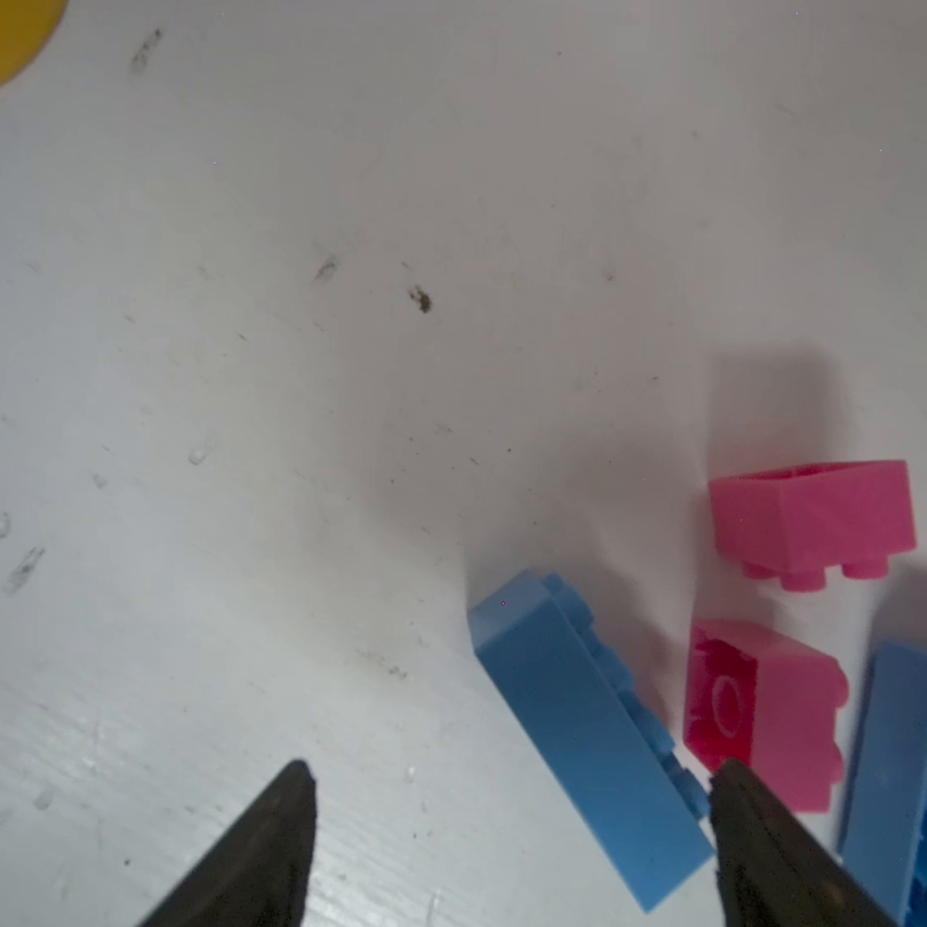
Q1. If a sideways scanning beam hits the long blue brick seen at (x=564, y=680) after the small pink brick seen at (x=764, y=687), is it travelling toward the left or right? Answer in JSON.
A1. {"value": "left"}

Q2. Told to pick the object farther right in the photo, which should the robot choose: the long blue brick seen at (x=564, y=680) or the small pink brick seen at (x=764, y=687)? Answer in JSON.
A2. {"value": "the small pink brick"}

